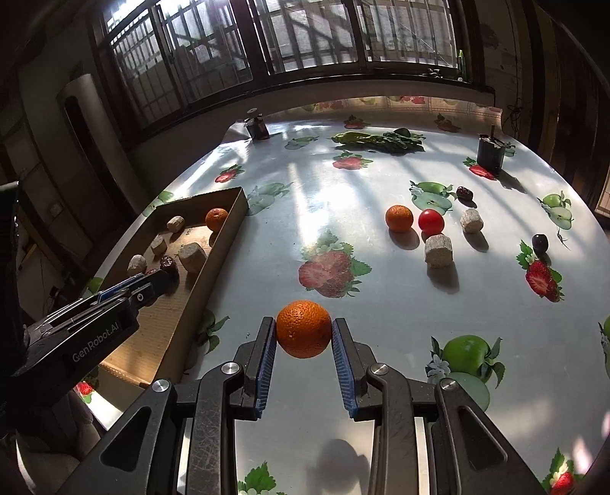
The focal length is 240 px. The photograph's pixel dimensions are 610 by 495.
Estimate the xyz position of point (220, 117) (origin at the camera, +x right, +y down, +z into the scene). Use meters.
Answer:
(-0.514, -0.929, 1.224)

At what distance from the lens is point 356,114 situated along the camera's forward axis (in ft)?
1.872

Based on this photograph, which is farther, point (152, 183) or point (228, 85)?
point (152, 183)

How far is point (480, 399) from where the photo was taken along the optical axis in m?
0.120

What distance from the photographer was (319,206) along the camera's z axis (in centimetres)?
32.2

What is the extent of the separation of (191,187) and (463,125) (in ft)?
2.463

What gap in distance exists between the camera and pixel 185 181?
0.500 m

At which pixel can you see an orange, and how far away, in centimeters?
[304,328], 11.3 centimeters

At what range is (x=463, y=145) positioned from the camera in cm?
39.7

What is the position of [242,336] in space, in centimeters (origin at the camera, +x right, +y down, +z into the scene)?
(-5.6, 7.0, 21.0)

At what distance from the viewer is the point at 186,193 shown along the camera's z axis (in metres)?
0.474

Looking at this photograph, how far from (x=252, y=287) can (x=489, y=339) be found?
24.4cm

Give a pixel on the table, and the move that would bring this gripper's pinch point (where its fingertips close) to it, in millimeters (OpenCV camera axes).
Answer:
[381,297], offset (74, -4, 78)

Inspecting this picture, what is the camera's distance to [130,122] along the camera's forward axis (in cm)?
136.5

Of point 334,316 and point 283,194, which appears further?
point 283,194

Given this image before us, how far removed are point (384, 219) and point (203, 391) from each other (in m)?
0.271

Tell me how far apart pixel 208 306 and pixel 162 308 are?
71 millimetres

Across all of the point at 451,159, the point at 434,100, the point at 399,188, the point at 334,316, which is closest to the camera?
the point at 334,316

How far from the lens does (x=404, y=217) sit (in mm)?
241
